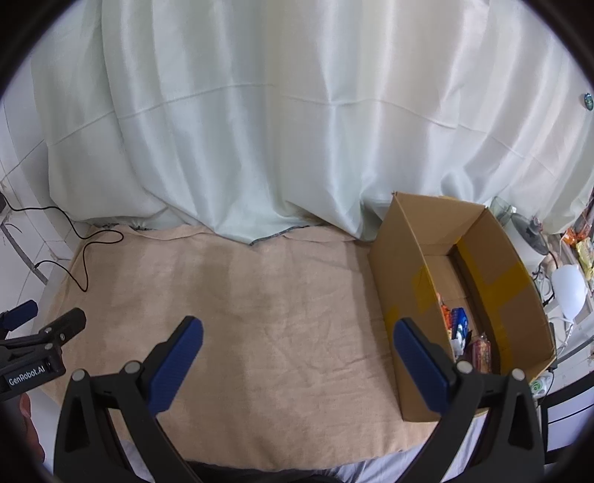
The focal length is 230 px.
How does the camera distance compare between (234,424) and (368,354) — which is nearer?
(234,424)

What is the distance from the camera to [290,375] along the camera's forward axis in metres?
0.30

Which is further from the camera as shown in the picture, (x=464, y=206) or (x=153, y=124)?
(x=464, y=206)

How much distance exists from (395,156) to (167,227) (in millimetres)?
494

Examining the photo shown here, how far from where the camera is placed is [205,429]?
0.23 metres

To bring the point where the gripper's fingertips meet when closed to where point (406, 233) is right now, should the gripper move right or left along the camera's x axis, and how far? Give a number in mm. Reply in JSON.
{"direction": "right", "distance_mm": 148}

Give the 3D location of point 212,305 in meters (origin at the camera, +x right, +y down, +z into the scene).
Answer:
(-0.146, 0.091, 0.362)

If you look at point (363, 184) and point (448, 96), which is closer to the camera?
point (448, 96)

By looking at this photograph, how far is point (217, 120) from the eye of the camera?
30.0cm

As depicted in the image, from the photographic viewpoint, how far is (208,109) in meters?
0.28

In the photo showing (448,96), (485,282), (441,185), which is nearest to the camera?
(448,96)

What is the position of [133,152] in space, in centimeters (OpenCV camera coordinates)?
(-26.8, -16.1, 27.2)

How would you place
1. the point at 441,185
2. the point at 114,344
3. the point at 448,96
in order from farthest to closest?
the point at 441,185
the point at 114,344
the point at 448,96

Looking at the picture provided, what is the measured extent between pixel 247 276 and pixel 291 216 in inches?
6.65

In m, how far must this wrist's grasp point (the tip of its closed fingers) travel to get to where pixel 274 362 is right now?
0.23

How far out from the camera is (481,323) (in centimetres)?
34.3

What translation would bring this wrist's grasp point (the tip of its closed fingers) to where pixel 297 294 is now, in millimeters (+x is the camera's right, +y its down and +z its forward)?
(-2, 36, 258)

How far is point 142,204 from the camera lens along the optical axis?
0.40 m

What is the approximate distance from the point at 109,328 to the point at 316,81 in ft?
1.71

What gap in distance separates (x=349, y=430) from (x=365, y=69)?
501 mm

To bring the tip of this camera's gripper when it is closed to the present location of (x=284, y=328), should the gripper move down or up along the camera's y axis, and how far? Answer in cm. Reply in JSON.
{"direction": "down", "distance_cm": 8.4}

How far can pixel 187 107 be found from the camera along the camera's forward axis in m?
0.26

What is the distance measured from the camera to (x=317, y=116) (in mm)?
253

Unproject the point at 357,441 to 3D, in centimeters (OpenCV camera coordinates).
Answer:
(8.6, 27.1, 23.4)

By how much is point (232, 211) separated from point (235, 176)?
84 millimetres

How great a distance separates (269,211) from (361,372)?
0.36 m

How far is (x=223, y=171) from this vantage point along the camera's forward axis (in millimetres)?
377
